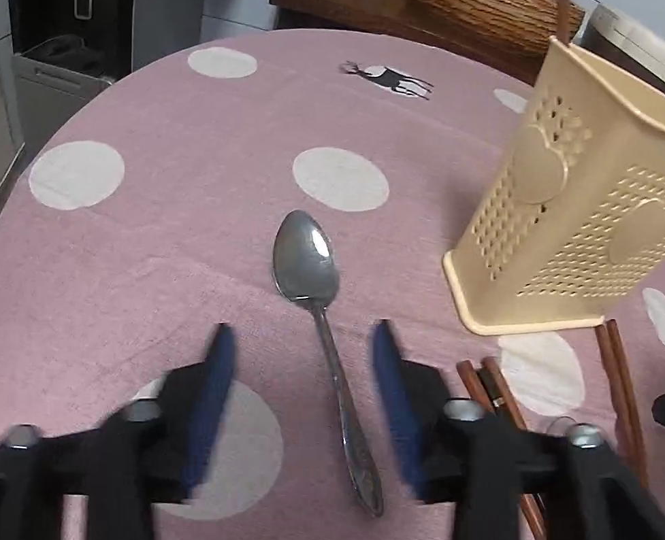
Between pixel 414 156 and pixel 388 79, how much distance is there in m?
0.141

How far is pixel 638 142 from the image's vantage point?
0.407 feet

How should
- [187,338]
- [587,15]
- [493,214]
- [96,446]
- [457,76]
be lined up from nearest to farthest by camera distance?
[96,446] < [187,338] < [493,214] < [457,76] < [587,15]

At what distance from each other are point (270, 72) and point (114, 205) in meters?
0.223

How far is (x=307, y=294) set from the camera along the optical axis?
0.705 feet

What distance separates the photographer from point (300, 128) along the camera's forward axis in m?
0.318

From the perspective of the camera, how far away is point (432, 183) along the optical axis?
1.029 feet

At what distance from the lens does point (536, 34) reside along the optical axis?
58.7 centimetres

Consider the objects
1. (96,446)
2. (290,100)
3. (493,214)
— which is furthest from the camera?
(290,100)

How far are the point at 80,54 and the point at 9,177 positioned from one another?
365mm

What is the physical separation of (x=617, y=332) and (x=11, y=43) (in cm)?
103.4

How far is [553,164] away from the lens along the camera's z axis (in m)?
0.162

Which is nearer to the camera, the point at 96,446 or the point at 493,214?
the point at 96,446

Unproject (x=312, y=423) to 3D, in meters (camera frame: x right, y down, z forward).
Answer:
(-0.008, 0.069, 0.180)

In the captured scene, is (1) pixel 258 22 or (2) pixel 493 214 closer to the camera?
(2) pixel 493 214

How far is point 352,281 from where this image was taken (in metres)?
0.236

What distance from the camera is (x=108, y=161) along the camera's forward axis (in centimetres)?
24.6

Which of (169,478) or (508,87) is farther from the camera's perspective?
(508,87)

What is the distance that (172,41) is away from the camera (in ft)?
2.213

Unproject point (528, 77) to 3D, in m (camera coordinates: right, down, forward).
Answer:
(0.338, -0.314, 0.594)

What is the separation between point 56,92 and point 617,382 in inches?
35.55

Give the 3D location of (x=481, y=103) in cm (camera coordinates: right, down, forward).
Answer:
(18.0, -19.2, 44.6)

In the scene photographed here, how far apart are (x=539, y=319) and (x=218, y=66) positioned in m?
0.349
